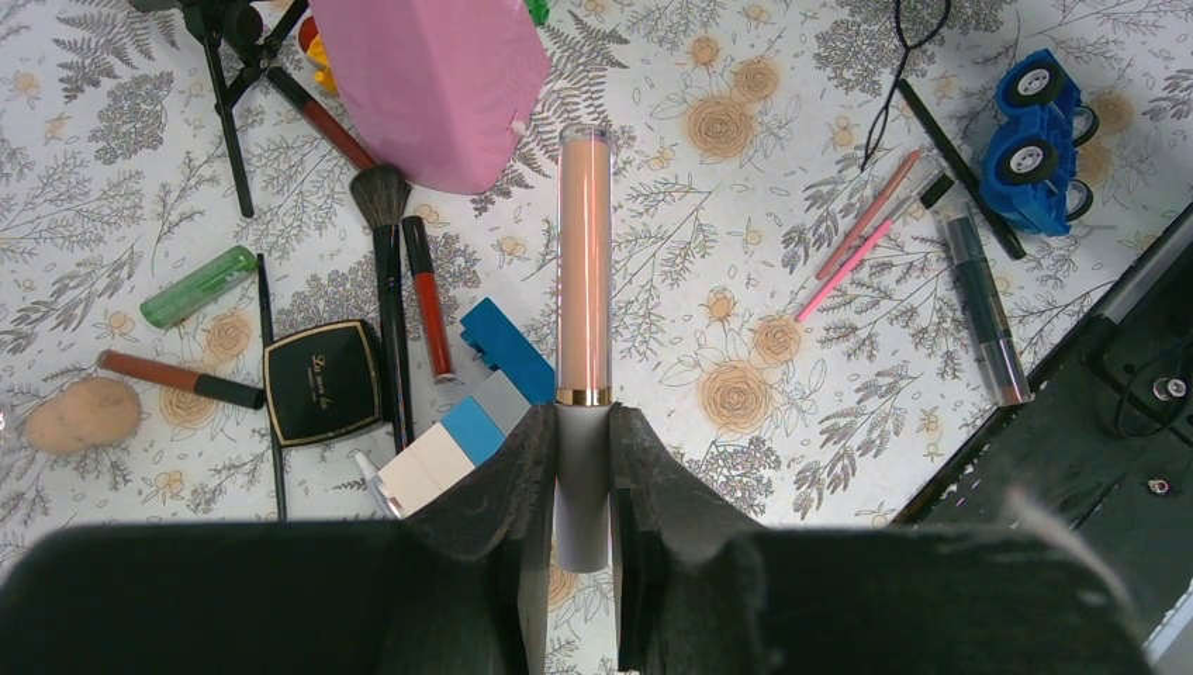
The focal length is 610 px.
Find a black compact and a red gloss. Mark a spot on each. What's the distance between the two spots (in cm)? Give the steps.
Black compact: at (321, 362), depth ~ 34.3 cm
Red gloss: at (424, 280), depth ~ 36.0 cm
Gap in the image plane ~ 7.2 cm
Depth gap = 36.0 - 34.3 = 1.7 cm
Distance = sqrt(gap in the image plane**2 + depth gap**2) = sqrt(7.2**2 + 1.7**2) = 7.4 cm
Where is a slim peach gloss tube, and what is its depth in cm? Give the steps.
Location: (585, 221)
Edge pixels: (582, 571), (586, 125)
Size in the image = sqrt((586 - 582)**2 + (571 - 125)**2) = 446 px
True size ~ 10.7 cm
Distance = focal length * true size / size in the image = 610 * 10.7 / 446 = 14.6 cm
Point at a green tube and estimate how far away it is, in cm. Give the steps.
Location: (200, 287)
Edge pixels: (148, 319), (253, 253)
Size in the image = sqrt((253 - 148)**2 + (319 - 253)**2) = 124 px
True size ~ 7.1 cm
Distance = focal length * true size / size in the image = 610 * 7.1 / 124 = 34.9 cm
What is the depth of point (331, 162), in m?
0.390
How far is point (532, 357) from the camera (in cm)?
29.4
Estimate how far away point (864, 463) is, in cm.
33.9
